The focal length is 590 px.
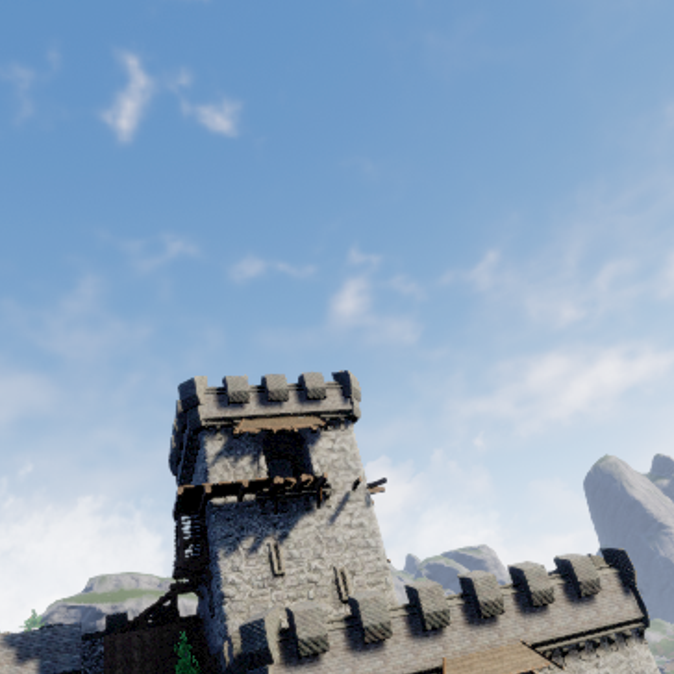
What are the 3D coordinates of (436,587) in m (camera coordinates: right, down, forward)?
(4.67, 12.03, 27.14)

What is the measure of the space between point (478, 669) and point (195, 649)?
18.3 m

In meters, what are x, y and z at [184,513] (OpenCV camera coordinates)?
(-8.89, 10.55, 33.89)

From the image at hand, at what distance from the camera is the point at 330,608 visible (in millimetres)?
31310

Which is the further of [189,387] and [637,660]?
[189,387]

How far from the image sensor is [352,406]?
38908 millimetres

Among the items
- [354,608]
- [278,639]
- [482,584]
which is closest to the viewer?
[278,639]

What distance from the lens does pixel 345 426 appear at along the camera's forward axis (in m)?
38.5

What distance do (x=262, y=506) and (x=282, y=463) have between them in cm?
1084

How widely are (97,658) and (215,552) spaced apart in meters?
10.4

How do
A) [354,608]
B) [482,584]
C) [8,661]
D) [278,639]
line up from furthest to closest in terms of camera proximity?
1. [8,661]
2. [482,584]
3. [354,608]
4. [278,639]

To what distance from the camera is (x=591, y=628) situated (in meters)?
28.6

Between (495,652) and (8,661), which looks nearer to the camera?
(495,652)

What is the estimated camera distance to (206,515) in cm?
3372

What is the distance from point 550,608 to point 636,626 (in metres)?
4.97

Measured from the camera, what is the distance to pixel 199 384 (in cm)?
3636

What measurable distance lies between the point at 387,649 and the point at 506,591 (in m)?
7.00

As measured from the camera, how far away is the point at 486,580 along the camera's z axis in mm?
28077

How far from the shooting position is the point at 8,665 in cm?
3169

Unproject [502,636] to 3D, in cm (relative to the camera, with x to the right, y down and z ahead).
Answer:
(787, 1440, 2718)

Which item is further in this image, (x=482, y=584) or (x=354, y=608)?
(x=482, y=584)

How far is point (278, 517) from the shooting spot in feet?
110

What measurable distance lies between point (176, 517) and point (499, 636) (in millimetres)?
18342
